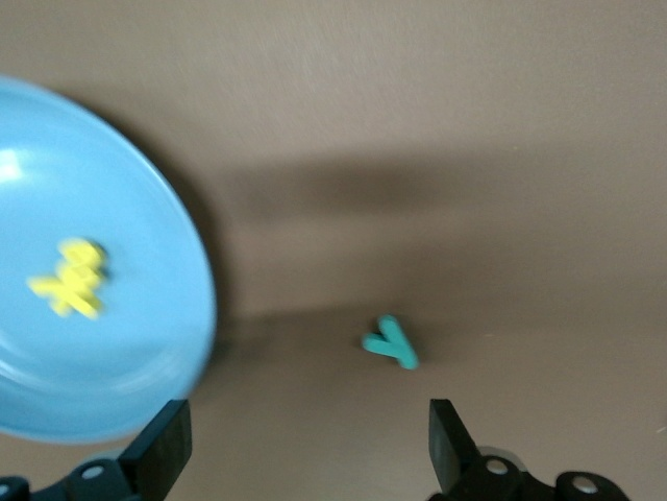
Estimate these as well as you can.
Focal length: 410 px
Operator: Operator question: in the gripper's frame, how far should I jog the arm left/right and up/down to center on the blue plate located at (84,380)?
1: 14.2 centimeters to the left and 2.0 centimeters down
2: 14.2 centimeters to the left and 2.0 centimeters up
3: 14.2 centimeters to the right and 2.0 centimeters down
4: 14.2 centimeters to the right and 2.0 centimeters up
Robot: 1: 14.2 centimeters to the left and 2.0 centimeters down
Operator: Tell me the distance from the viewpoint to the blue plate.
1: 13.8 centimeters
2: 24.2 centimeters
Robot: 2: 24.2 centimeters
